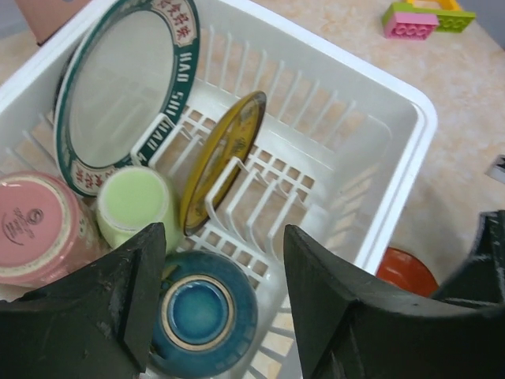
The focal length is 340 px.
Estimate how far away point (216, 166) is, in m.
0.35
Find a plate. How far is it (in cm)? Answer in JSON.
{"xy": [126, 83], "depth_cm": 31.3}
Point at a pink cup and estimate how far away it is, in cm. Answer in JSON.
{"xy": [28, 237], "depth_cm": 24.8}
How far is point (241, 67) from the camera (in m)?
0.37
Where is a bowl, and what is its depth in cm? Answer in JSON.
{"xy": [207, 305], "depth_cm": 28.7}
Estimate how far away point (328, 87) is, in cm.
32.9
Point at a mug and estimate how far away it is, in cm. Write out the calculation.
Location: (138, 201)
Endpoints: (97, 205), (177, 210)
Span in the image = sqrt((177 - 97)^2 + (210 - 205)^2) = 80 px
Real span ≈ 6.4 cm
Depth = focal length * real span / span in the image = 340 * 6.4 / 80 = 27.2 cm
